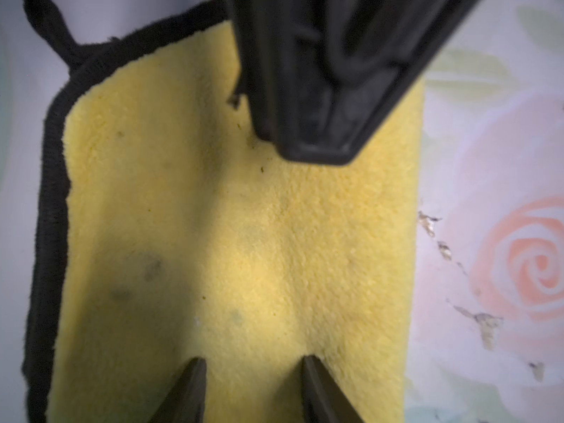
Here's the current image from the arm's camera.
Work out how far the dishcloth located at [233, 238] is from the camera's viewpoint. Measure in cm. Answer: 9 cm.
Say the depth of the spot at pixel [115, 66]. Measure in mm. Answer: 104 mm.
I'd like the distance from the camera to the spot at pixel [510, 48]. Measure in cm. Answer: 10 cm.
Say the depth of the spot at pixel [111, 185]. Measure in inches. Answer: 4 in.
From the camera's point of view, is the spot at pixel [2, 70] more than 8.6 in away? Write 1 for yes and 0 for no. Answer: 0
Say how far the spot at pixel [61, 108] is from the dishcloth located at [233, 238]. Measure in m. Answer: 0.10 m.
